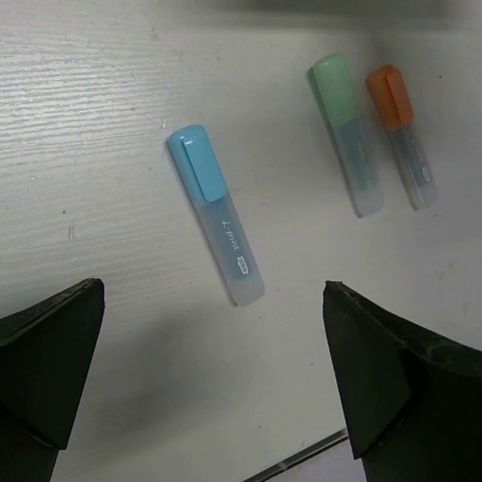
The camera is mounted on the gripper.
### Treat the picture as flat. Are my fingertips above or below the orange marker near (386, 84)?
Below

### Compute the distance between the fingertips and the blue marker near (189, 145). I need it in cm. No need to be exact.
About 11 cm

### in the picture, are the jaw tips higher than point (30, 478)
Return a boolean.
True

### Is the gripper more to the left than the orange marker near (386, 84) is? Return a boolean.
True

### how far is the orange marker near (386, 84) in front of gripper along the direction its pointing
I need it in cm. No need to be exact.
About 19 cm

